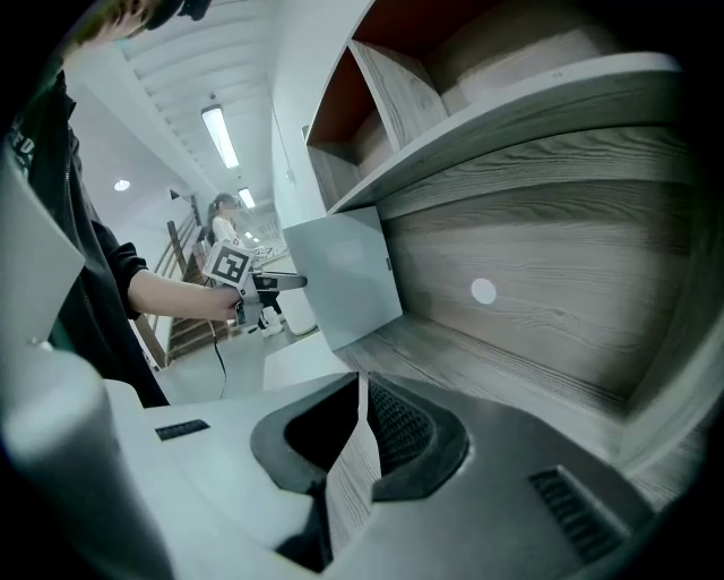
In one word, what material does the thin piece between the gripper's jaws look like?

Wood

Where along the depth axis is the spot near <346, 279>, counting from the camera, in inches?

roughly 16.6 in

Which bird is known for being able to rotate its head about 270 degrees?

The owl can rotate its head about 270 degrees.

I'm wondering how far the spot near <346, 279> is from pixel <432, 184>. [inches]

roughly 10.9 in

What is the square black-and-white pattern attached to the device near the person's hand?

It is a fiducial marker, similar to a QR code.

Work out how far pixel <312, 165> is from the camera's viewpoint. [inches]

roughly 15.4 in

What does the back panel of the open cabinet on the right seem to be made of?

It seems to be made of wood or wood-effect board.

